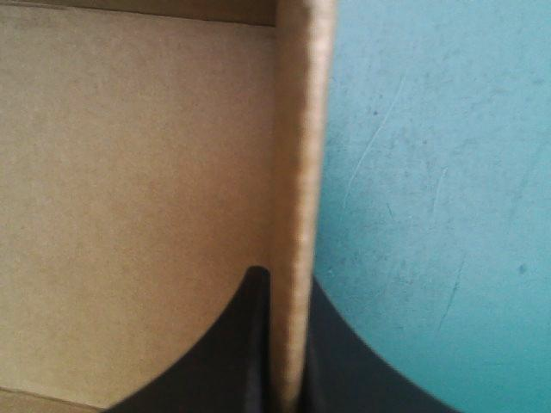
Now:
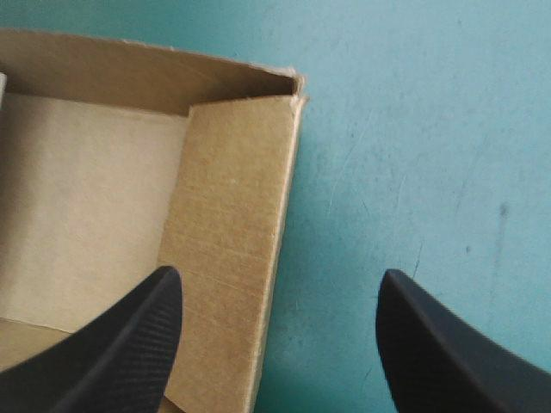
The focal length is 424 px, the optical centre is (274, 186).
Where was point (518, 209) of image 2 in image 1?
out of view
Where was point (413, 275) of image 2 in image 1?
[450, 301]
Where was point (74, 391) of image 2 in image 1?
on the gripper
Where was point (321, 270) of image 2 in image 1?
[329, 294]
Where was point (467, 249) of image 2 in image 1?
[522, 268]
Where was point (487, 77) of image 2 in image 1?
out of view
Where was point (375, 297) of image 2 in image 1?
[399, 328]
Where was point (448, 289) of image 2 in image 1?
[494, 319]
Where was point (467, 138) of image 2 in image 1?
[530, 119]
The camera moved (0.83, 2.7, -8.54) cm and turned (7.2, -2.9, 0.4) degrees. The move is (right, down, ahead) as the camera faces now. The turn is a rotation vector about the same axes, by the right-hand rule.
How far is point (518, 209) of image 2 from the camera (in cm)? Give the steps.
In image 1: out of view, so can't triangulate
Estimated depth ≈ 30.2 cm
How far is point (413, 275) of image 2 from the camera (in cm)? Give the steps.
In image 1: (450, 301)
Lens distortion: small
Without the rotation = (450, 301) rotated by (-7.2, 2.9, -0.4) degrees = (485, 363)
Parallax in y = 363 - 275 = 88 px
Pixels from centre = 363 - 186 = 177 px
Depth = (focal length * move down - pixels from centre * move ahead) / parallax = (424 * 2.7 - 177 * (-8.54)) / 88 = (1144.8 - (-1511.58)) / 88 = 2656.38 / 88 = 30.2 cm
